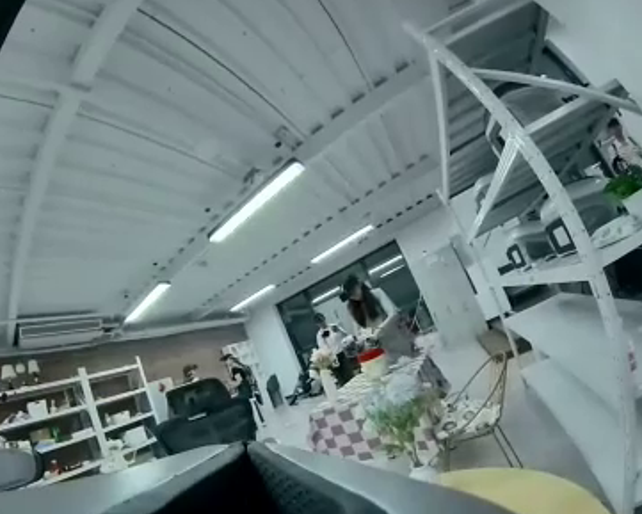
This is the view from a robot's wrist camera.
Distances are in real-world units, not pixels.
Next, the distance between the spot at column 445, row 479 and the spot at column 139, row 367.
4.79 m.
Next, the distance between the spot at column 189, row 194 and the spot at column 224, row 296.
2.86 m.
Next, the distance between the spot at column 86, row 285 and the spot at column 393, row 178.
4.71 m.
